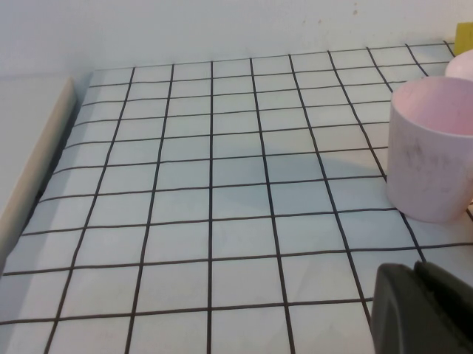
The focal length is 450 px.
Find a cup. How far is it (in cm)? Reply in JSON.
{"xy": [432, 147], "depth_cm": 30.2}
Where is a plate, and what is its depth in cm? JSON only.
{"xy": [462, 66], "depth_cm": 49.3}
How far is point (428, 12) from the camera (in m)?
0.569
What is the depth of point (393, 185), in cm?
35.9
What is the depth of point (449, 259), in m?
0.321
